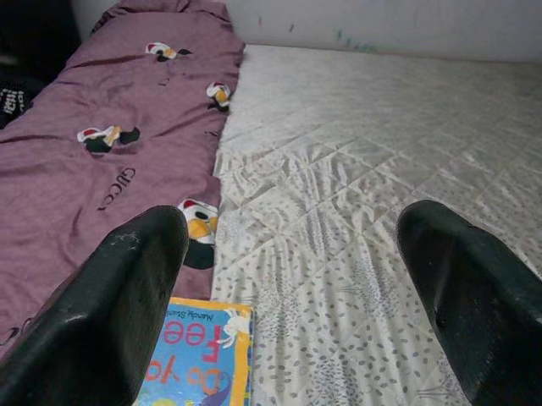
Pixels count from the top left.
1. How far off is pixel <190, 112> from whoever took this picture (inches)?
31.9
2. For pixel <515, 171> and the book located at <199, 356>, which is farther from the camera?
pixel <515, 171>
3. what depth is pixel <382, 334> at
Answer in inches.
18.0
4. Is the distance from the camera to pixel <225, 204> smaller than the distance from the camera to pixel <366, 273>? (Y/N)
N
